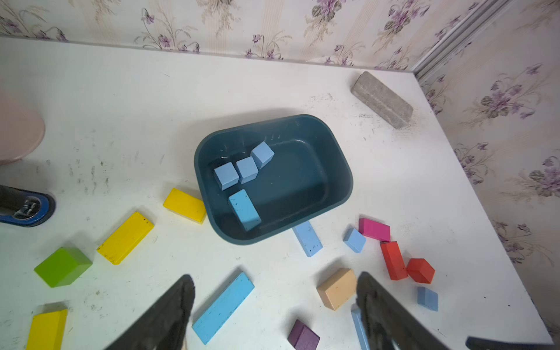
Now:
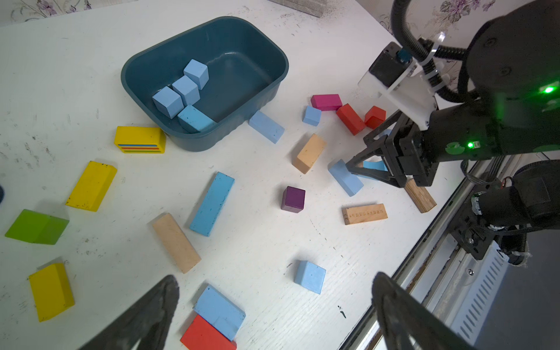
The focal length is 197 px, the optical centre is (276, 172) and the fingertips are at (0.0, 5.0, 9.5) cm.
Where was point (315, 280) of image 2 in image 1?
out of view
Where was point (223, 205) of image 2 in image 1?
[233, 313]
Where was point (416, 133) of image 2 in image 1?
out of view
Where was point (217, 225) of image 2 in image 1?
[218, 335]
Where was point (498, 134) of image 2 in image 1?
out of view
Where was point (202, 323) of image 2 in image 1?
out of view
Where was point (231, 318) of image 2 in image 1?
out of view
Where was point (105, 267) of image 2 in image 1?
[100, 332]
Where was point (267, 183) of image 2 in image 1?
[283, 301]
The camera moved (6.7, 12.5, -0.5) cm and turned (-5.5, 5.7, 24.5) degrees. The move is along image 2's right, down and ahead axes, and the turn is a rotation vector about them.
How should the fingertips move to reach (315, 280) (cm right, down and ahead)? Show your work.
In image 1: out of view, so can't triangulate
Depth ≈ 26.1 cm
Right of the camera ≈ 5.2 cm
Down from the camera ≈ 13.5 cm
From the fingertips = (right, down, depth) − fingertips = (5.2, 13.5, 26.1) − (0.0, 5.0, 9.5) = (5.2, 8.5, 16.6) cm
If I closed now, would that point be between the fingertips? no
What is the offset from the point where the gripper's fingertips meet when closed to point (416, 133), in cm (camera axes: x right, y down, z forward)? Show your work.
In image 1: out of view, so can't triangulate
Depth ≈ 22.0 cm
Right of the camera ≈ 15.7 cm
Down from the camera ≈ -4.0 cm
From the fingertips = (right, down, depth) − fingertips = (15.7, -4.0, 22.0) − (0.0, 5.0, 9.5) = (15.7, -9.0, 12.5) cm
If I closed now, would that point be between the fingertips? no
